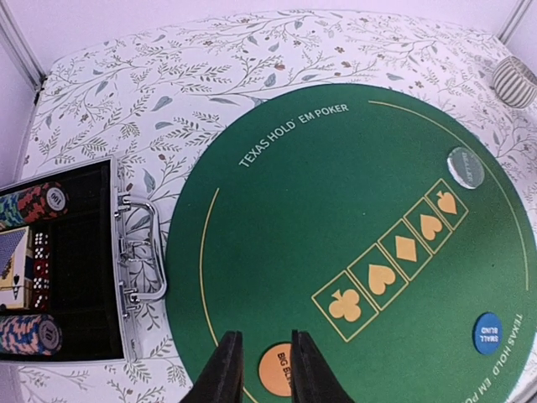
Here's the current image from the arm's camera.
Question: In the camera's picture, would you move the gripper up or down to point at the blue round button?
Answer: Down.

Question: In order to align with the blue round button, should the arm translate left or right?
Answer: Right.

Question: if the hand moves 170 millimeters straight ahead, does it still fall short of the blue round button
(yes/no)
Answer: No.

